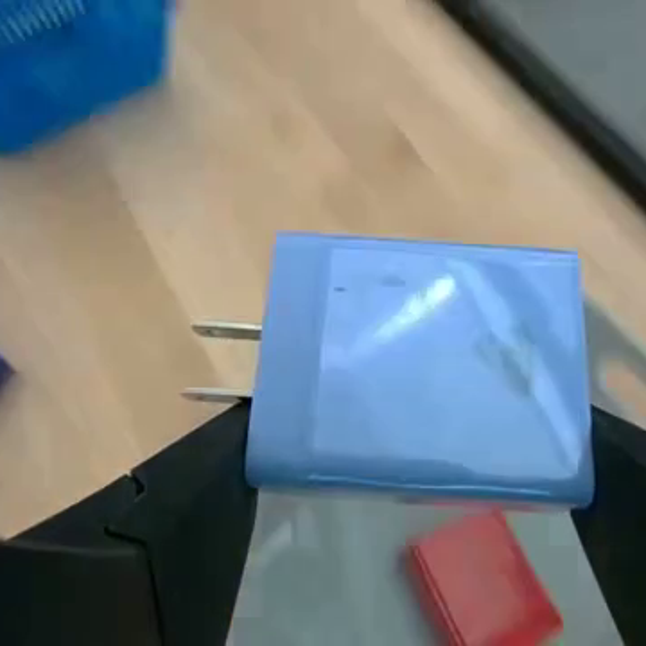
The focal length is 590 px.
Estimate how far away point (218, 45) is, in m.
0.415
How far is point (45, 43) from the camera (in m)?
0.320
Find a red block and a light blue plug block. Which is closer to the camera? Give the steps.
Red block: pixel (488, 607), depth ≈ 23.0 cm
Light blue plug block: pixel (422, 392), depth ≈ 9.5 cm
Compare the depths: 9.5 < 23.0
Closer: light blue plug block
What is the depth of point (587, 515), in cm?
9.1
